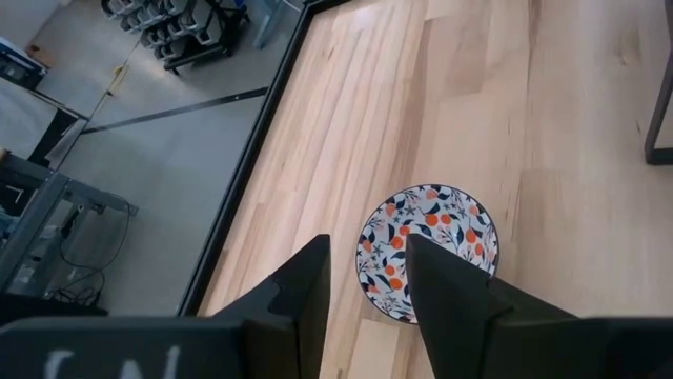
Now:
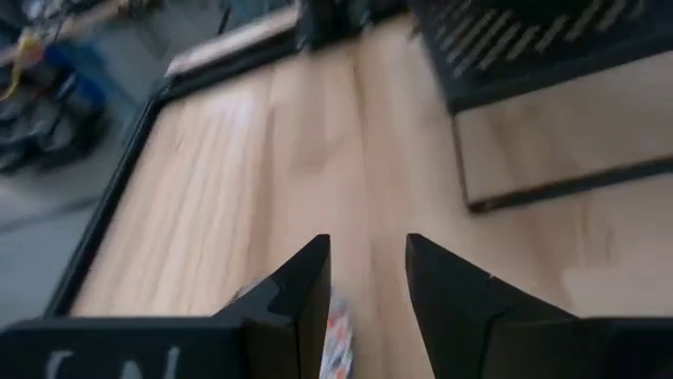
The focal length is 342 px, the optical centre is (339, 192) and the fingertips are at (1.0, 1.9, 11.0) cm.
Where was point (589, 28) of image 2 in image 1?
out of view
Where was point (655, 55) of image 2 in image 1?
out of view
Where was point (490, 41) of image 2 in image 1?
out of view
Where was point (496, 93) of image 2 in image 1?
out of view
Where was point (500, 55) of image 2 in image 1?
out of view
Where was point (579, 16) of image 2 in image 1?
out of view
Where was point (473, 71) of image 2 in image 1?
out of view
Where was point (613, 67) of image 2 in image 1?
out of view
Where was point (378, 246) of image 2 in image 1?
[529, 178]
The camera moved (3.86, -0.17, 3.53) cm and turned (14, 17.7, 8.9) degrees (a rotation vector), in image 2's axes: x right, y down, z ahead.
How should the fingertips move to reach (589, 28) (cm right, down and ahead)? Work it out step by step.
Same point in image 1: out of view, so can't triangulate
Depth by eye ≈ 19.1 cm
Right of the camera ≈ 14.2 cm
Down from the camera ≈ -9.3 cm
Offset = (right, down, depth) - fingertips = (14.2, -9.3, 19.1) - (1.0, 1.9, 11.0) = (13.2, -11.2, 8.1) cm
Between the fingers? no
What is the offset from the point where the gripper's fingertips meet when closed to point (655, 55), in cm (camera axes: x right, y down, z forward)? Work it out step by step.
Same point in image 1: out of view, so can't triangulate
Depth by eye ≈ 17.7 cm
Right of the camera ≈ 16.6 cm
Down from the camera ≈ -7.2 cm
Offset = (right, down, depth) - fingertips = (16.6, -7.2, 17.7) - (1.0, 1.9, 11.0) = (15.6, -9.1, 6.7) cm
Between the fingers? no
